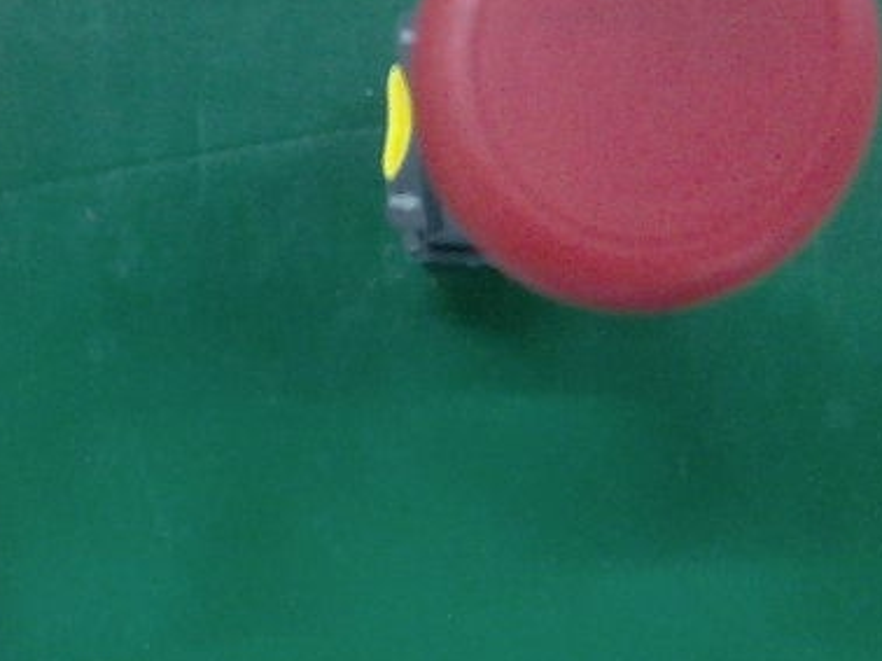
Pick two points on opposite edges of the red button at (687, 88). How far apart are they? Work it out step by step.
Physical size ~ 4.6 cm
Edge pixels: (414, 88), (880, 88)
Size in pixels = 880 - 414 = 466 px
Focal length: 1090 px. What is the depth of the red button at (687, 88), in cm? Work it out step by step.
Depth = focal length * physical size / size in pixels = 1090 * 4.6 / 466 = 10.8 cm
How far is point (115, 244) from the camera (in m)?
0.157
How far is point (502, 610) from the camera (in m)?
0.166
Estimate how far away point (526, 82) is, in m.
0.103
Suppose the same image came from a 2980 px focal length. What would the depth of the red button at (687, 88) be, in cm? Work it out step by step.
Depth = focal length * physical size / size in pixels = 2980 * 4.6 / 466 = 29.4 cm
